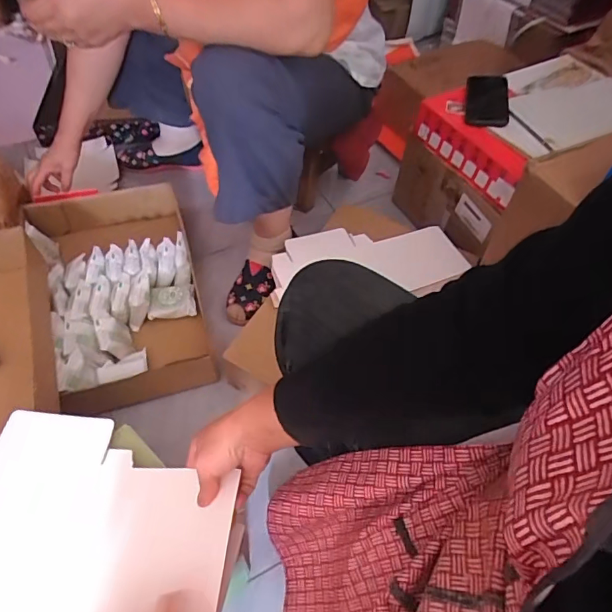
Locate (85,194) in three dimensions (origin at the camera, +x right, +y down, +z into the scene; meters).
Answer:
(-0.456, -0.231, 0.972)

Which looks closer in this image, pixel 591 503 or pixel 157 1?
pixel 591 503

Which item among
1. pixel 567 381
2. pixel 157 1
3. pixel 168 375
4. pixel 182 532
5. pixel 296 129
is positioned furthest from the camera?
pixel 168 375

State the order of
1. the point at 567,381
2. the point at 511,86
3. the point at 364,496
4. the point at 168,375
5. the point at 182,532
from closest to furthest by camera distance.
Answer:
the point at 567,381 < the point at 364,496 < the point at 182,532 < the point at 168,375 < the point at 511,86

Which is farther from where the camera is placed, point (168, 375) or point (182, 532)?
point (168, 375)

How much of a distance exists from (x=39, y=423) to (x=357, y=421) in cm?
40.2

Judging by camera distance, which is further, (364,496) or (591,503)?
(364,496)

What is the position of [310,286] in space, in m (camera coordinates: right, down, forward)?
(0.005, -0.021, 0.495)

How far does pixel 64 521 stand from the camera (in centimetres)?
52.0

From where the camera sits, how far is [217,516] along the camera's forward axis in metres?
0.465

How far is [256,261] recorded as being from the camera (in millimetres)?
942

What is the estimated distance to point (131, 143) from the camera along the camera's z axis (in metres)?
1.201

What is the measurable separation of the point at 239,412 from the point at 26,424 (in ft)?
0.977

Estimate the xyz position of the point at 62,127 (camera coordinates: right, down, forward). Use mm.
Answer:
(-498, -365, 961)

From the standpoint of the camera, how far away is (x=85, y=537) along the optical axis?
1.664 ft

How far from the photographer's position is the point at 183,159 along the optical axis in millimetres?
1129

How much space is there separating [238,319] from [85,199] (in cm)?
41.2

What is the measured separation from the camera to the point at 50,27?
22.73 inches

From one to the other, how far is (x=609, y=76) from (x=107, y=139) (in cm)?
117.8

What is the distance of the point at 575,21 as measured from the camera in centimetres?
125.6

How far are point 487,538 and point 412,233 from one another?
724mm

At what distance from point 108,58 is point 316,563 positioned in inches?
36.16

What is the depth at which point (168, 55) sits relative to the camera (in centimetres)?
84.4
